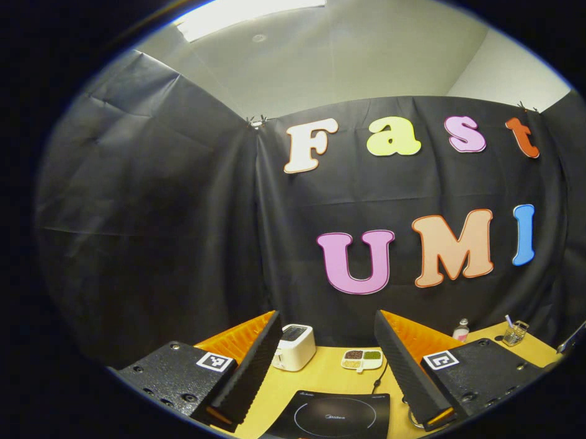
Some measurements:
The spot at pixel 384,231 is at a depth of 66.5 centimetres.
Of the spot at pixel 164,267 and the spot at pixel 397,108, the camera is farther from the spot at pixel 397,108.
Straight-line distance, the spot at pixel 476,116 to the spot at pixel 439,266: 85.6 centimetres.
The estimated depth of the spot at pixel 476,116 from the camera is 51.3 centimetres.
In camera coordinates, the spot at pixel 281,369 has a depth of 51.7 centimetres.
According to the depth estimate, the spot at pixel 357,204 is 72.8 centimetres from the camera.
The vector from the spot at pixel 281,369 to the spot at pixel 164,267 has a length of 54.6 centimetres.
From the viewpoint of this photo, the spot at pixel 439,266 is 56.0 centimetres away.
